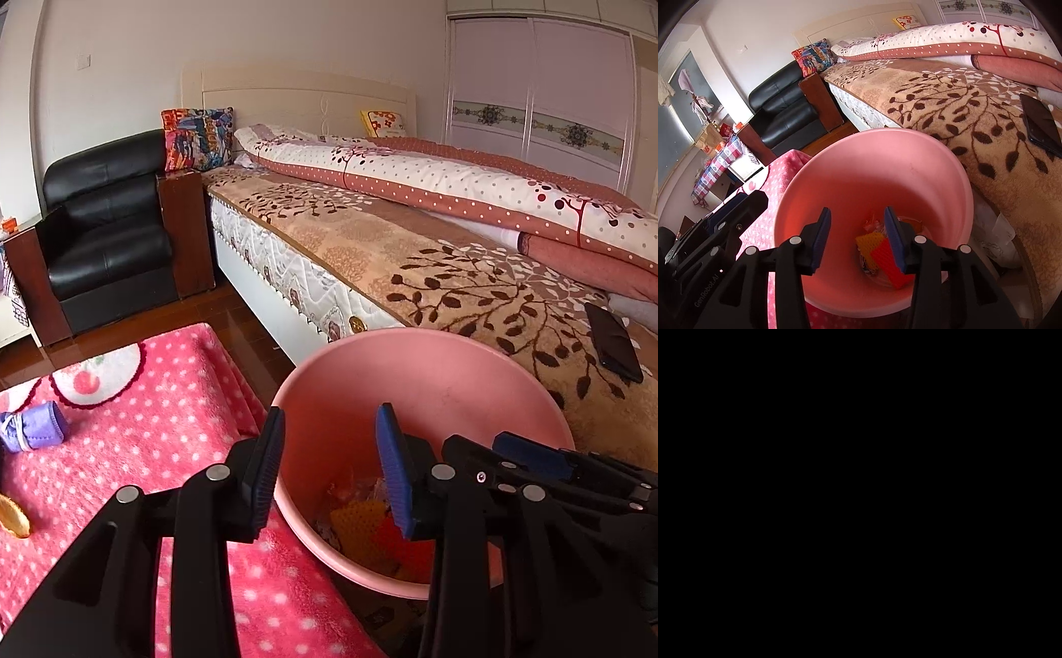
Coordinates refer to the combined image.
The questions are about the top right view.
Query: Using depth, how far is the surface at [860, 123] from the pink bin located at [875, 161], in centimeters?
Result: around 62.2cm
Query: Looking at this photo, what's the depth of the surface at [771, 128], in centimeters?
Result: around 120.4cm
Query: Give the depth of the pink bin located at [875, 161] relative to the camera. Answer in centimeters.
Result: around 24.3cm
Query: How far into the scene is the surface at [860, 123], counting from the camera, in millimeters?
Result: around 813mm
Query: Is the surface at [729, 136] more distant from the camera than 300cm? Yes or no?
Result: no
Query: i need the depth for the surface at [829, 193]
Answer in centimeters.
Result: around 24.7cm
